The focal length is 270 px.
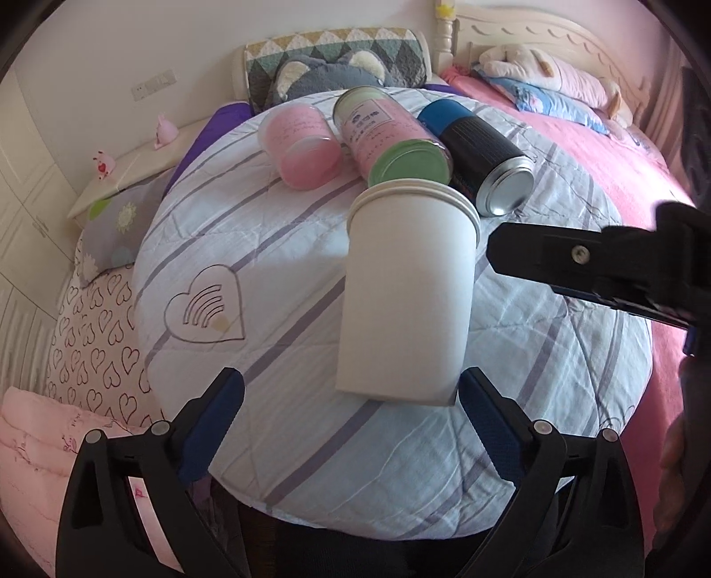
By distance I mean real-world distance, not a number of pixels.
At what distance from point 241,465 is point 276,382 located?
5.3cm

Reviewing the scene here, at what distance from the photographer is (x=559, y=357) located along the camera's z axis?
0.132m

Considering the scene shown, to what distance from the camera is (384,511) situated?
0.104 metres

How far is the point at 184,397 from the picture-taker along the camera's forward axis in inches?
5.47

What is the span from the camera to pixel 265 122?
0.207m

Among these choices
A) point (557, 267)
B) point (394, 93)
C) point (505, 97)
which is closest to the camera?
point (557, 267)

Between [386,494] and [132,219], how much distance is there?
1063 millimetres

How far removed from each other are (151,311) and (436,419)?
20.9 cm

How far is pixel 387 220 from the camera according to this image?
0.376 ft

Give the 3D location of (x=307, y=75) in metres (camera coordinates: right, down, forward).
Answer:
(-0.138, -0.709, 0.682)

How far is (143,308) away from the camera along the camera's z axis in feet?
0.570

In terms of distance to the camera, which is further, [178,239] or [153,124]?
[153,124]

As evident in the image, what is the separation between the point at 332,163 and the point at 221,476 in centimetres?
24.0

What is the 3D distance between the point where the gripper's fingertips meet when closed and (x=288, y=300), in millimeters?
60

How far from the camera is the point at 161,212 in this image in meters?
0.238

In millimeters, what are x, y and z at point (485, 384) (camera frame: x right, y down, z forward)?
(52, 35, 91)

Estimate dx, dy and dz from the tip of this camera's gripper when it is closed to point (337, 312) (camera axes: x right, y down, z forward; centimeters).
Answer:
(-0.7, -2.3, 3.1)

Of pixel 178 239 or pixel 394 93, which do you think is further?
pixel 394 93

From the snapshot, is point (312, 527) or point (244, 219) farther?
point (244, 219)

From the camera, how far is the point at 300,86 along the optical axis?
70.0 centimetres

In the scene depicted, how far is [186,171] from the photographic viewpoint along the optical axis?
0.918 ft

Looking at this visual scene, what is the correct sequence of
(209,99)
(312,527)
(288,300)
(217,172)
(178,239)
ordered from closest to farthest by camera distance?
(312,527)
(288,300)
(178,239)
(217,172)
(209,99)

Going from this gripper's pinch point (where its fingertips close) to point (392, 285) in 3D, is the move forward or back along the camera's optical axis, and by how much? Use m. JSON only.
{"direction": "back", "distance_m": 0.024}

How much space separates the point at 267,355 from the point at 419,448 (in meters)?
0.098

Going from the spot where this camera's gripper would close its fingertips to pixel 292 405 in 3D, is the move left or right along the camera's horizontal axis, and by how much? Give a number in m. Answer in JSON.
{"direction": "left", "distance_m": 0.030}

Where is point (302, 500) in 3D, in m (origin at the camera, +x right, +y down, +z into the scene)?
(-0.024, 0.107, 0.110)

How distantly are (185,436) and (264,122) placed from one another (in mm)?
248
